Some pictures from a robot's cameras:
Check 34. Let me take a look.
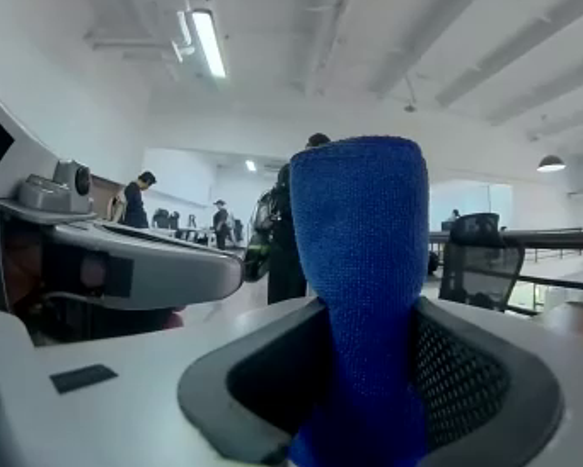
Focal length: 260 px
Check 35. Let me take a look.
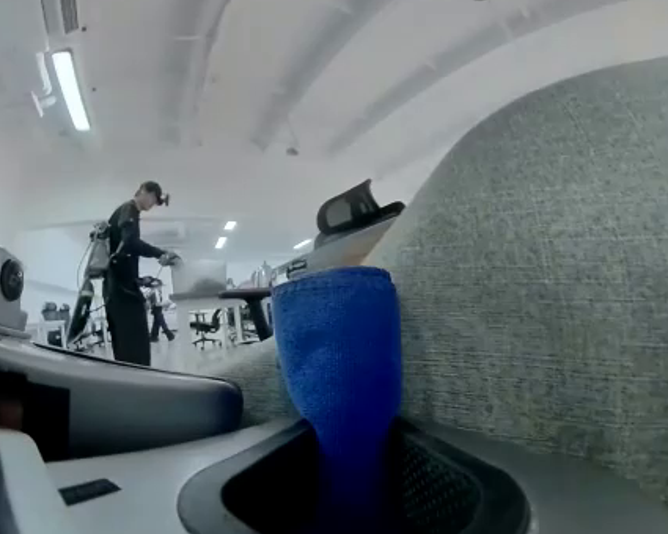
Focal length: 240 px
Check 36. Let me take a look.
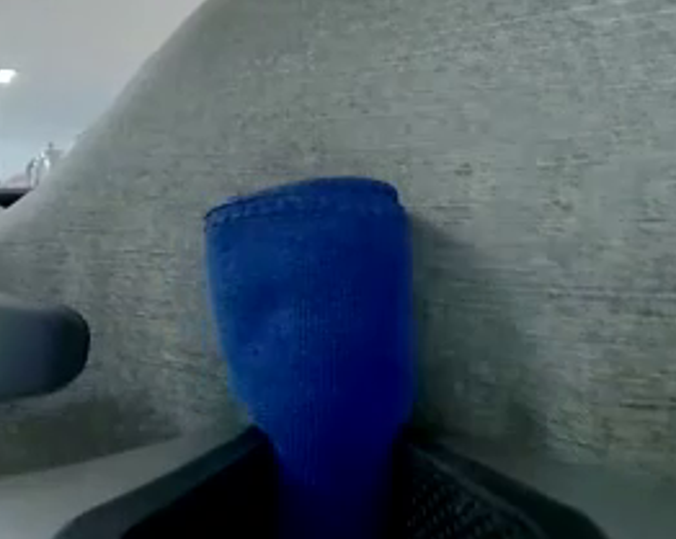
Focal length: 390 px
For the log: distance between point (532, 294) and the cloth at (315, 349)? ~0.05 m
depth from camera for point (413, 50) ~0.10 m
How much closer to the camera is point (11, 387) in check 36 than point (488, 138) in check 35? 0.02 m
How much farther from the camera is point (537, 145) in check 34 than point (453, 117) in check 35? 0.54 m
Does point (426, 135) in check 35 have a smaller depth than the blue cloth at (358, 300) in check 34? Nope
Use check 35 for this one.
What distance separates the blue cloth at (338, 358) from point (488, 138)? ~0.13 m
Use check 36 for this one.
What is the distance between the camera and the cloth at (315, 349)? ~0.09 m
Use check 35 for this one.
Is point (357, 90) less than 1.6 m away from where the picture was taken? Nope
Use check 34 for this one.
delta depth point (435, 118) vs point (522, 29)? ~2.40 m
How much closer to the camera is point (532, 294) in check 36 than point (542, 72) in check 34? 2.15 m
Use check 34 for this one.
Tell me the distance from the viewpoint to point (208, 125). ~4.14 m
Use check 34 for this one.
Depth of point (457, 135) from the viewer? ~4.18 m
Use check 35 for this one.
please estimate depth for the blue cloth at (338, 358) ~0.09 m
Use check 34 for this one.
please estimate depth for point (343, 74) ~3.57 m
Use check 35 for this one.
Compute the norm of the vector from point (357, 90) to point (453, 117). ~1.72 m
